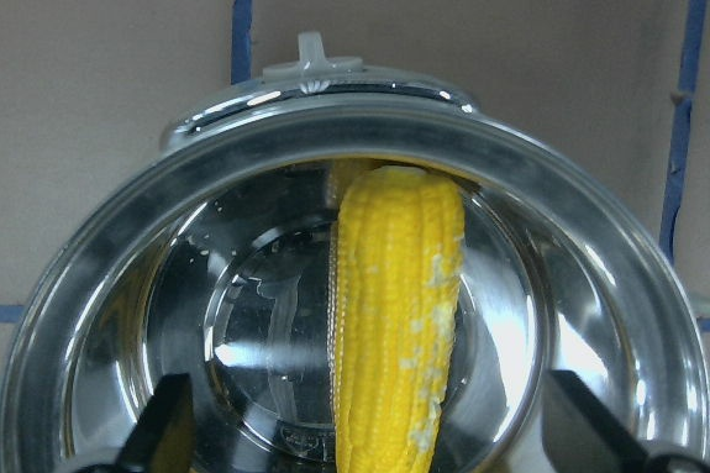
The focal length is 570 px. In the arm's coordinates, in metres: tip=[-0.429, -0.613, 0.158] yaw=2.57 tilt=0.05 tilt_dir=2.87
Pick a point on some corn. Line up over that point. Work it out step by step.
Corn: at (401, 214)
Where the gripper would land: (343, 307)
Offset right in the image ≈ 0.022 m
Offset up in the image ≈ 0.038 m
Image right, in the arm's axes = (cos(yaw), sin(yaw)) = (cos(2.57), sin(2.57)) = (-0.841, 0.541)
Image up, in the arm's axes = (-sin(yaw), cos(yaw)) = (-0.541, -0.841)
Move = offset right * image right + offset up * image up = 0.022 * (-0.841, 0.541) + 0.038 * (-0.541, -0.841) = (-0.039, -0.020) m
Target = tip + move = (-0.429, -0.613) + (-0.039, -0.020) = (-0.468, -0.633) m
Length of the move = sqrt((-0.039)^2 + (-0.020)^2) = 0.044 m
Lined up before moving (within 0.02 m)? 0.044 >= 0.02, so no
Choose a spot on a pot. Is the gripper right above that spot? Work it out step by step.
Pot: at (195, 273)
Where the gripper would land: (343, 307)
Offset right in the image ≈ -0.066 m
Offset up in the image ≈ 0.005 m
Image right, in the arm's axes = (cos(yaw), sin(yaw)) = (cos(2.57), sin(2.57)) = (-0.841, 0.541)
Image up, in the arm's axes = (-sin(yaw), cos(yaw)) = (-0.541, -0.841)
Move = offset right * image right + offset up * image up = -0.066 * (-0.841, 0.541) + 0.005 * (-0.541, -0.841) = (0.053, -0.040) m
Target = tip + move = (-0.429, -0.613) + (0.053, -0.040) = (-0.376, -0.653) m
Length of the move = sqrt(0.053^2 + (-0.040)^2) = 0.066 m
Lined up (within 0.02 m)? 0.066 >= 0.02, so no
